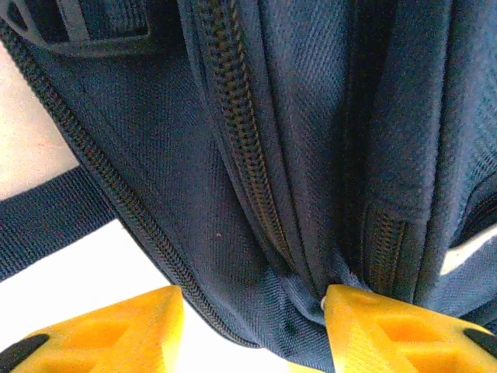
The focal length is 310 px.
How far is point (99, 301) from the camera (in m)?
0.119
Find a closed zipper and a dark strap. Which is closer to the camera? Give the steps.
Closed zipper: at (241, 155), depth ≈ 7.7 cm
Dark strap: at (46, 221), depth ≈ 10.4 cm
Depths: 7.7 < 10.4
Closer to the camera: closed zipper
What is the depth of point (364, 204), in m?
0.080
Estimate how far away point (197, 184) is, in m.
0.093
